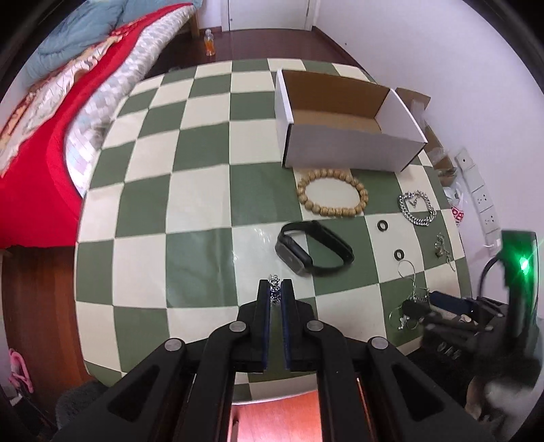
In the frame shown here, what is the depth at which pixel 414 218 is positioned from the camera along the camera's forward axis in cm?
23.5

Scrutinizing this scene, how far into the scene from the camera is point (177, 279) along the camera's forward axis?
19.5 centimetres

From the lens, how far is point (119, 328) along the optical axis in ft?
0.552

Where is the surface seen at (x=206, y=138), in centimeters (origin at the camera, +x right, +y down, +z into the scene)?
(-9.3, -12.7, 25.6)

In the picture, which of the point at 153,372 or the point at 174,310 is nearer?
the point at 153,372

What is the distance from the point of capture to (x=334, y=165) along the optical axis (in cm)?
24.6

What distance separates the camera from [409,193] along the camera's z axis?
24.7cm

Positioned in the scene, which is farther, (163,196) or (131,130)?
(131,130)

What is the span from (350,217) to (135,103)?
1.426 feet

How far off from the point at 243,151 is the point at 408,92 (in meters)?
0.841

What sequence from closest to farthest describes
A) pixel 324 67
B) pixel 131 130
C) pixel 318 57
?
pixel 131 130, pixel 324 67, pixel 318 57

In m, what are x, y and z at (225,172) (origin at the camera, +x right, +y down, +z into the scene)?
(-0.057, -0.070, 0.239)

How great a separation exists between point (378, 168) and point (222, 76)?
33.0cm

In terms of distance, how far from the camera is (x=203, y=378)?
0.151 ft

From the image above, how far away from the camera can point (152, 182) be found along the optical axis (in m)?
0.229

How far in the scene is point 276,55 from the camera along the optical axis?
3.736ft

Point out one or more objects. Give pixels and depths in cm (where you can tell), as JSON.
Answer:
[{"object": "black smartwatch", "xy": [312, 251]}, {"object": "wooden bead bracelet", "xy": [332, 197]}, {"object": "thin silver bracelet", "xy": [274, 287]}, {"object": "wall socket strip", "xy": [479, 197]}, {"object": "checkered table", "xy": [204, 203], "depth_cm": 22.4}, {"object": "open white cardboard box", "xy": [350, 132], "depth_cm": 19.1}]

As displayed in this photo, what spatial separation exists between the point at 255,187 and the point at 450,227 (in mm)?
301
